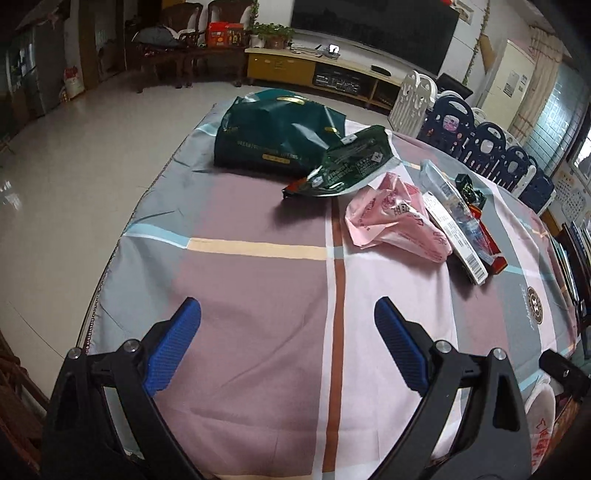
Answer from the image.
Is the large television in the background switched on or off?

It appears switched off

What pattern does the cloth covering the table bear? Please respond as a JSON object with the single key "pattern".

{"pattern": "striped"}

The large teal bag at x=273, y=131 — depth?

Around 229 millimetres

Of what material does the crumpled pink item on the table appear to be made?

Thin plastic

